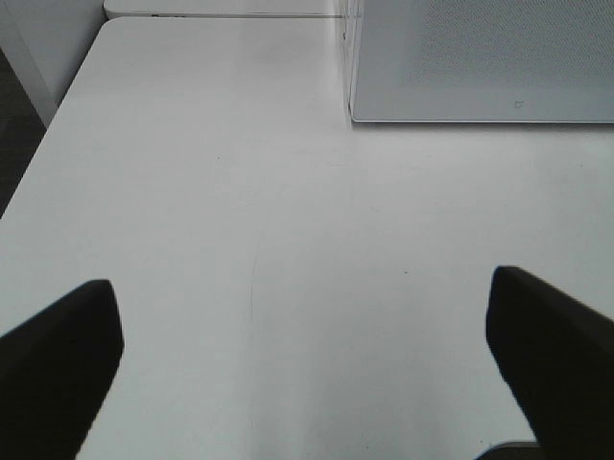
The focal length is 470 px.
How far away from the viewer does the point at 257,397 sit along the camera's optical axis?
0.355 meters

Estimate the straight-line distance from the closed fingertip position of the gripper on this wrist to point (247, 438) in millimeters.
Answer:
256

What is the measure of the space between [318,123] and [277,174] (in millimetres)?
97

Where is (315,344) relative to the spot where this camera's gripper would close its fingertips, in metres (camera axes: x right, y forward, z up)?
(0.008, 0.260, -0.077)

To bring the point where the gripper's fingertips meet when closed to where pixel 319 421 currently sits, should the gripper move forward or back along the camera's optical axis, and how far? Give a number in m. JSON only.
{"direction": "forward", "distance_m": 0.223}

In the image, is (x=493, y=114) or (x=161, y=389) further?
(x=493, y=114)

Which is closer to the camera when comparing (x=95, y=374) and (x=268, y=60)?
(x=95, y=374)

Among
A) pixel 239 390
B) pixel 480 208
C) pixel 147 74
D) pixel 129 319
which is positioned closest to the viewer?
pixel 239 390

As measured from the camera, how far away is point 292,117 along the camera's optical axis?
0.566 m

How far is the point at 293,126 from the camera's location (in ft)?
1.819

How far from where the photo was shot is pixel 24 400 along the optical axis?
81 millimetres

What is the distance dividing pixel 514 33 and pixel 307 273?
0.298 m

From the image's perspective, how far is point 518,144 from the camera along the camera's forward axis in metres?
0.531

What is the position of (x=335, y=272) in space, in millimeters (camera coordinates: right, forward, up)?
(27, 425, -57)

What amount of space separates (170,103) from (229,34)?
0.169 m

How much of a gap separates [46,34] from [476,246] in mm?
547

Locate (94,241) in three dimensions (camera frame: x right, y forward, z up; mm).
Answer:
(-198, 448, -30)

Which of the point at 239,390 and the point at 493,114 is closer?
the point at 239,390

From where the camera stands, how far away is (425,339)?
0.384 meters

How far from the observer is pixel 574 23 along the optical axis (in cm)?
44.1

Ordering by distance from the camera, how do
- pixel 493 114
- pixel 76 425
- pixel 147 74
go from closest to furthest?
pixel 76 425 < pixel 493 114 < pixel 147 74

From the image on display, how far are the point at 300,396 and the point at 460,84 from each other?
1.137ft

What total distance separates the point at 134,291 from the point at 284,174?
0.189m

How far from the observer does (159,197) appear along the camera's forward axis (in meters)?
0.484

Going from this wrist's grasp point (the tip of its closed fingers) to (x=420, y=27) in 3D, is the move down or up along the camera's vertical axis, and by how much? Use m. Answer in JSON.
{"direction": "up", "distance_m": 0.201}

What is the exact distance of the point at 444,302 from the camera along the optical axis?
406mm

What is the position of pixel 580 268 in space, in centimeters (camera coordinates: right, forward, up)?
(24.5, 42.6, -5.3)
